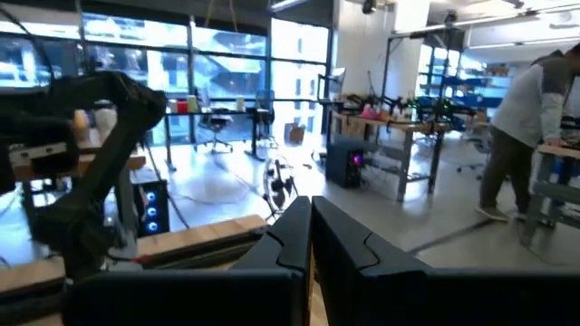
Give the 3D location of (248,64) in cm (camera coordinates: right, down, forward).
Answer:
(-64.1, -156.9, 483.3)

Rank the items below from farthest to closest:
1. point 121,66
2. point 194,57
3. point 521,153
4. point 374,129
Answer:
1. point 194,57
2. point 121,66
3. point 374,129
4. point 521,153

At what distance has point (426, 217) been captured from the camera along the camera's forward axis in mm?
2848

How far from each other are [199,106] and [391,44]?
2.929 meters

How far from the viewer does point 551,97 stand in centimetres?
221.1

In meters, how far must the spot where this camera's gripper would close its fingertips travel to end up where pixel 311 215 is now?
0.020

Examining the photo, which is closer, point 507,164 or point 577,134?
point 577,134

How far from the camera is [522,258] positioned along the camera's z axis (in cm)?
220.4

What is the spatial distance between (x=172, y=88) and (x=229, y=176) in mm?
1718

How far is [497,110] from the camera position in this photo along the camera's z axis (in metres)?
2.603

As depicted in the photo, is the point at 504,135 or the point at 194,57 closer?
the point at 504,135

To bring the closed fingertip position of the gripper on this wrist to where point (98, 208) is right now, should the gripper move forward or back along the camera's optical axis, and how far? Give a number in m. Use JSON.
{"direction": "forward", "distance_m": 0.370}

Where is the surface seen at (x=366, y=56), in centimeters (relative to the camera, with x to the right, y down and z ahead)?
(117.4, -155.4, 440.3)

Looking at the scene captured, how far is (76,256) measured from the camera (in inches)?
17.84

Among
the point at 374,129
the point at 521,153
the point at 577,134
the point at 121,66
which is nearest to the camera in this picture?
the point at 577,134

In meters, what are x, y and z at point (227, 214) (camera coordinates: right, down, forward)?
(-0.550, 0.491, 2.711)

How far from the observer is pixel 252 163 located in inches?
172.49

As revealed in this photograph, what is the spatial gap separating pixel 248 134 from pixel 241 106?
0.611 meters

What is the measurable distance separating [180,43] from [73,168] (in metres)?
4.544

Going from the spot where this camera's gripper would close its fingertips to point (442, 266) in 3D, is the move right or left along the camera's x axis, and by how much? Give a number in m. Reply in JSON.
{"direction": "right", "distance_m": 1.086}

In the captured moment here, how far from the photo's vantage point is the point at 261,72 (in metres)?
4.947

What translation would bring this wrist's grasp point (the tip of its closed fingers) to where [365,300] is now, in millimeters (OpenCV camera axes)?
(5, 9, -51)

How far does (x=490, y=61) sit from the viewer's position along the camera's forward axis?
4442 mm

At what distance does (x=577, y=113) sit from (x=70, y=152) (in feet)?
10.825

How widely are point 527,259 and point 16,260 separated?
3.557m

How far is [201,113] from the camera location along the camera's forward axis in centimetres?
398.5

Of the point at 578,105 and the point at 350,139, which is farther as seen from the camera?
the point at 350,139
